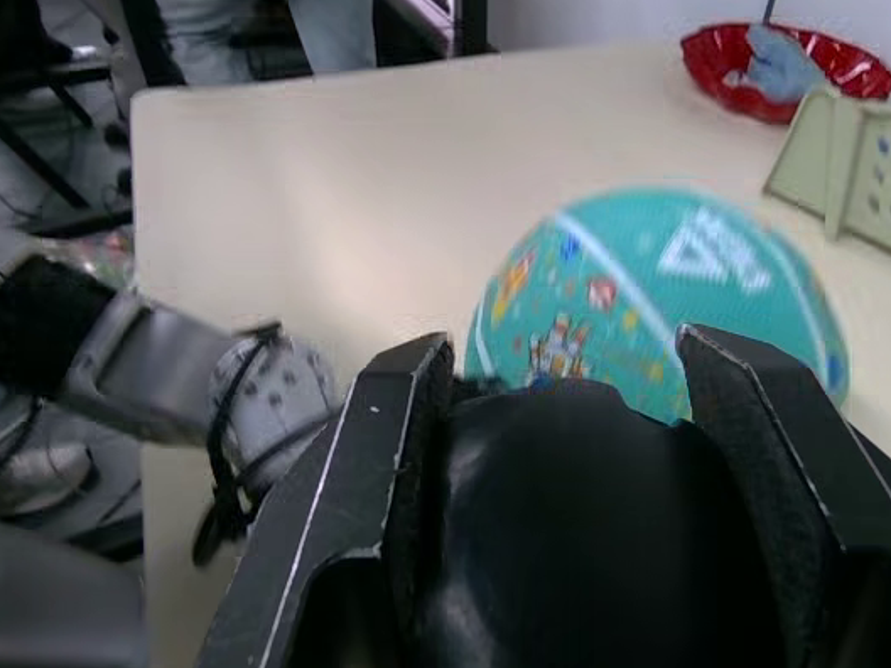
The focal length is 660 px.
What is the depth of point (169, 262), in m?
0.497
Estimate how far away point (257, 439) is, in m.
0.279
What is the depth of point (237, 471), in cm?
28.5
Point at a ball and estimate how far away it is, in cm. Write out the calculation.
Location: (593, 296)
Edge pixels: (503, 266), (844, 345)
Span in the image = sqrt((844 - 503)**2 + (345 - 266)**2) = 350 px
Actual span ~ 14.3 cm
Distance = focal length * actual span / span in the image = 660 * 14.3 / 350 = 27.0 cm
